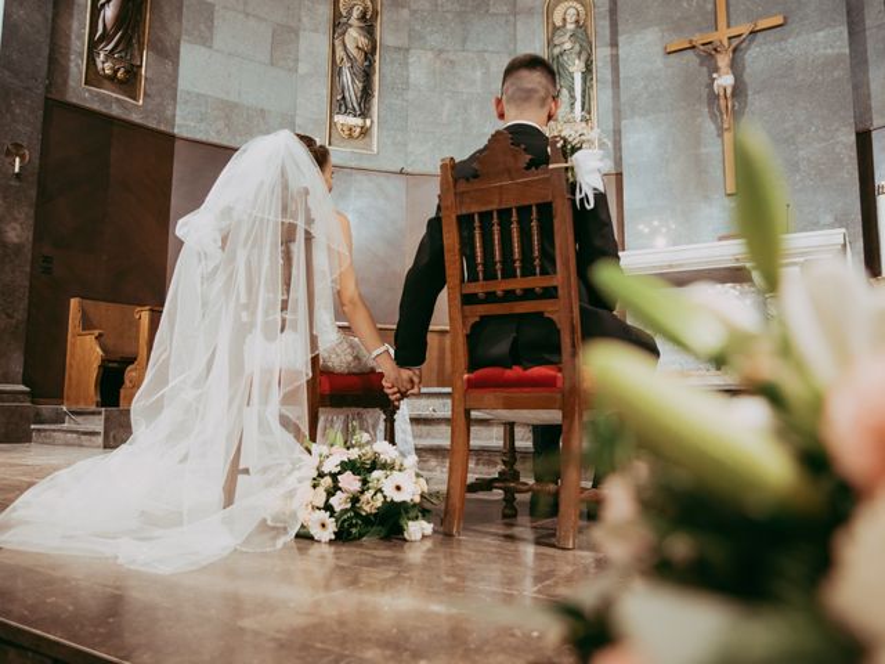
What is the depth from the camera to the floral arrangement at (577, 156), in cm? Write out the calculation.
Opposite edges: (556, 121), (592, 209)
Real span across the line of sight ≈ 33.6 cm
Span in the image = √((592 - 556)² + (209 - 121)²) = 95 px
Focal length ≈ 720 px
Depth = focal length × real span / span in the image = 720 × 33.6 / 95 = 254.7 cm
